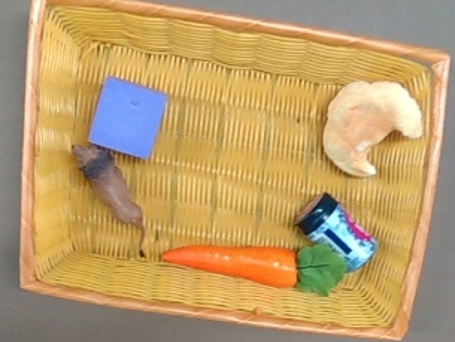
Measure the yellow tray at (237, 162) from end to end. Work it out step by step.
Actual size ≈ 39.6 cm
Opposite edges: (24, 138), (433, 197)
Size in pixels = sqrt((433 - 24)^2 + (197 - 138)^2) = 413 px
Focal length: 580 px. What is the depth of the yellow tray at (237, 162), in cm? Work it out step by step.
Depth = focal length * actual size / size in pixels = 580 * 39.6 / 413 = 55.6 cm
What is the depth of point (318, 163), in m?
0.612
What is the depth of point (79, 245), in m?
0.619
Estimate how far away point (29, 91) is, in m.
0.523
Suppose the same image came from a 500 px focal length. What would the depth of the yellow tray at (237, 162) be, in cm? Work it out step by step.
Depth = focal length * actual size / size in pixels = 500 * 39.6 / 413 = 47.9 cm
